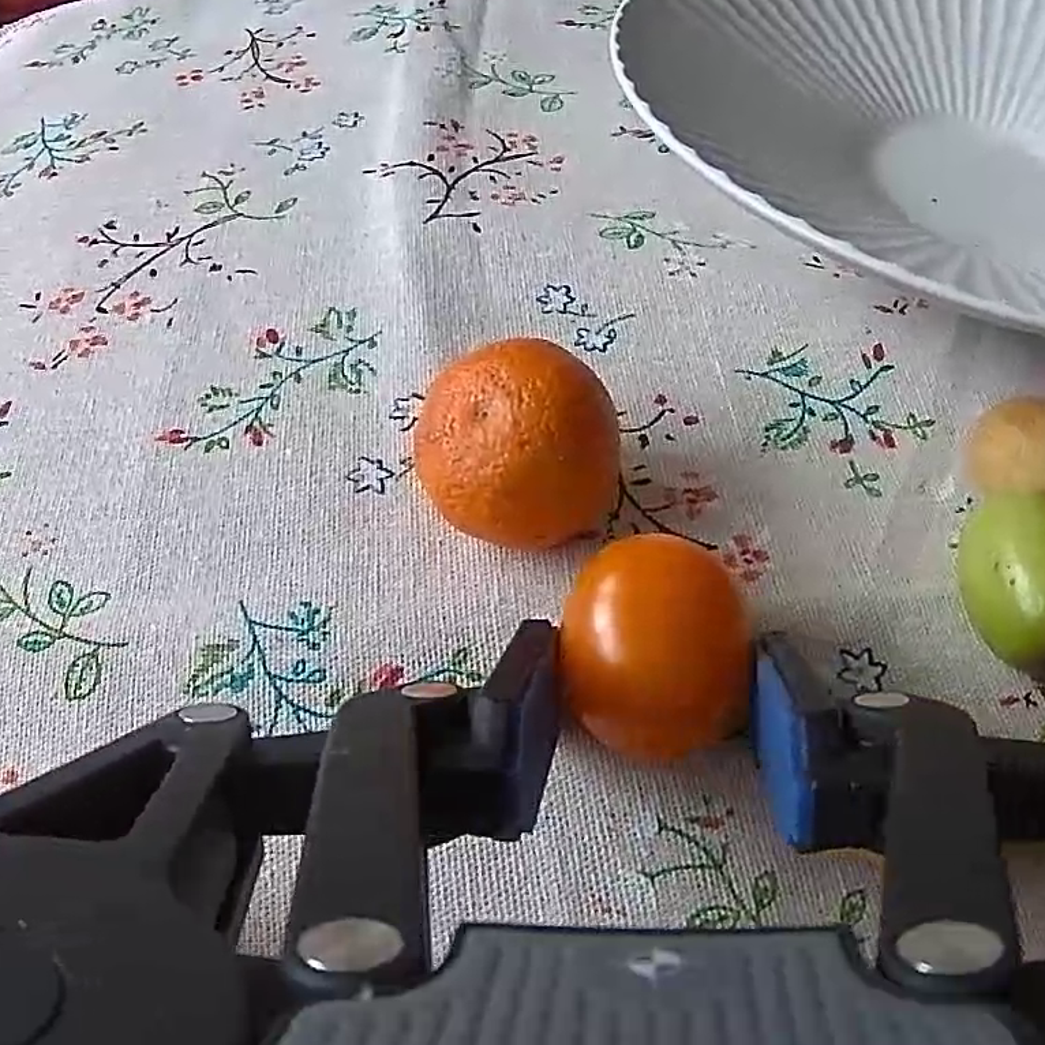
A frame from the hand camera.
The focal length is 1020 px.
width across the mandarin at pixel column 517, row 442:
3.7 cm
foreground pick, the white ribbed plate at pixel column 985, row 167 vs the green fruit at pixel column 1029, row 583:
the green fruit
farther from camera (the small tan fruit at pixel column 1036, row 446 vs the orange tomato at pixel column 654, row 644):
the small tan fruit
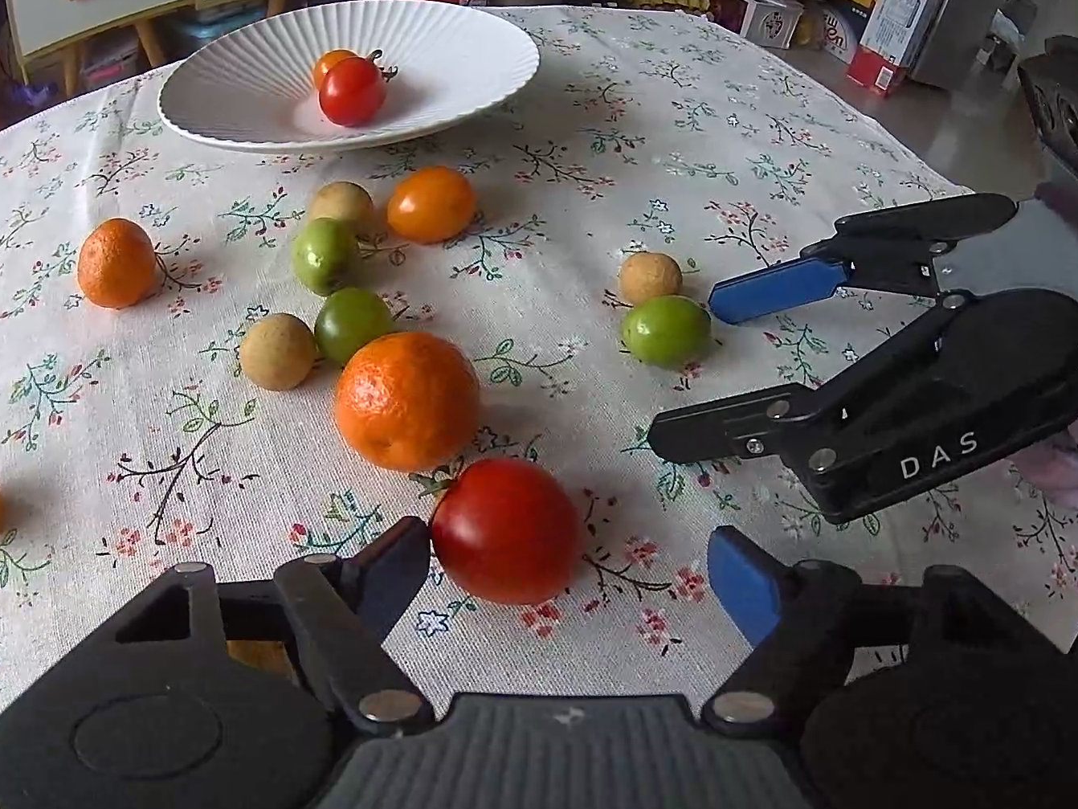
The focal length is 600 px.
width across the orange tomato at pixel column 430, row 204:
3.9 cm
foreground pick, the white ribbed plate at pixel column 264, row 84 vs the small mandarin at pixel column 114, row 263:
the small mandarin
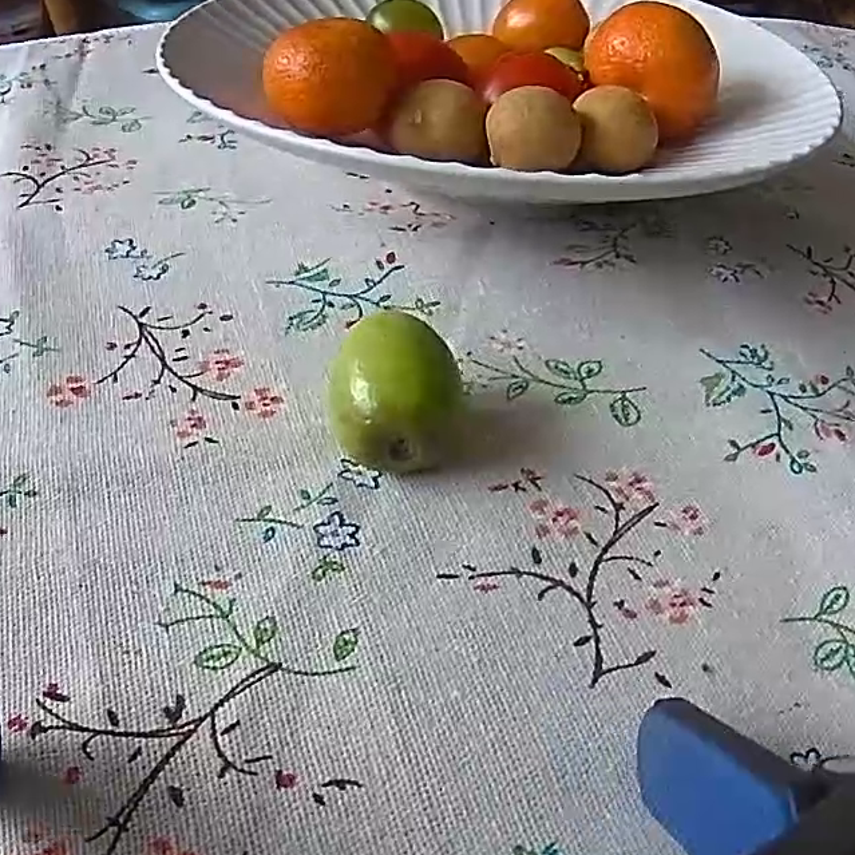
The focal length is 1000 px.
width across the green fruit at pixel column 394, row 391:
2.7 cm
